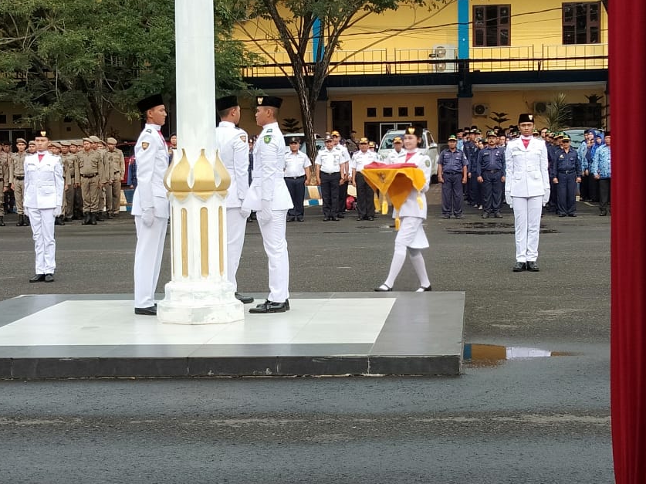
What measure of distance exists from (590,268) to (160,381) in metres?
8.21

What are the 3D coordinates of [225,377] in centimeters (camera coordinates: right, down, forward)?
(-74, 103, 812)

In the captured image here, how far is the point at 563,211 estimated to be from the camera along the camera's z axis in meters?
25.9

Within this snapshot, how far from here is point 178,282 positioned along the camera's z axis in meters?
9.90

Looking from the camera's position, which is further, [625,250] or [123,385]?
[123,385]

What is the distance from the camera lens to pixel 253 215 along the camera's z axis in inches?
1084

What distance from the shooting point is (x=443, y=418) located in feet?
21.9

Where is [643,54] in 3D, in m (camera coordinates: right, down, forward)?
(0.78, -0.46, 2.60)

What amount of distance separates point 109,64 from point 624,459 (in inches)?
1127

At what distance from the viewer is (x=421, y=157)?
12.8m

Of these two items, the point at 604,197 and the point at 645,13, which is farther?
the point at 604,197

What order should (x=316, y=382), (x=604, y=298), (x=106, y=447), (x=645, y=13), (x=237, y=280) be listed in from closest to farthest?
(x=645, y=13) < (x=106, y=447) < (x=316, y=382) < (x=604, y=298) < (x=237, y=280)

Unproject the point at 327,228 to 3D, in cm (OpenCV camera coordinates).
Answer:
(10, -31, 2373)

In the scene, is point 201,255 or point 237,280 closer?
point 201,255

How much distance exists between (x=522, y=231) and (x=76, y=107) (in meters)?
18.2

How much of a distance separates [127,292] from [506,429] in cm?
781

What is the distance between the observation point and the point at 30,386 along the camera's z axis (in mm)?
8022

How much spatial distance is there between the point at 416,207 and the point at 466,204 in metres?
19.3

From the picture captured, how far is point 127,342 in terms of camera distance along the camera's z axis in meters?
8.96

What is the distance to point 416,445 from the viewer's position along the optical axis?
6.05 meters

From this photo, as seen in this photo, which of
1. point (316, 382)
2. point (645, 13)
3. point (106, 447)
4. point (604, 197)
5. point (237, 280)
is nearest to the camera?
point (645, 13)

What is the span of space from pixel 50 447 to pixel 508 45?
140ft

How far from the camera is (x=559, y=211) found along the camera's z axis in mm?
25978
